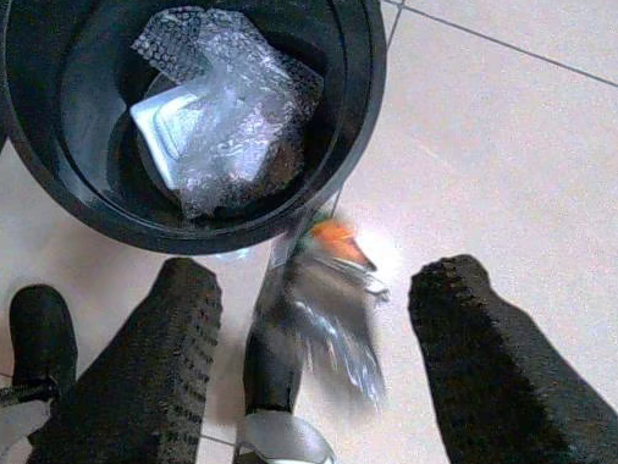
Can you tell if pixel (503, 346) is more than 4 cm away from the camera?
yes
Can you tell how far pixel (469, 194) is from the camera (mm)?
594 mm from the camera.
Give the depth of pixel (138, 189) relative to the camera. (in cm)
Maybe 48.0 cm.
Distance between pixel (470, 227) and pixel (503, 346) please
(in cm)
Approximately 55.1 cm.
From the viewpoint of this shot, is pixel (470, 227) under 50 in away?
yes
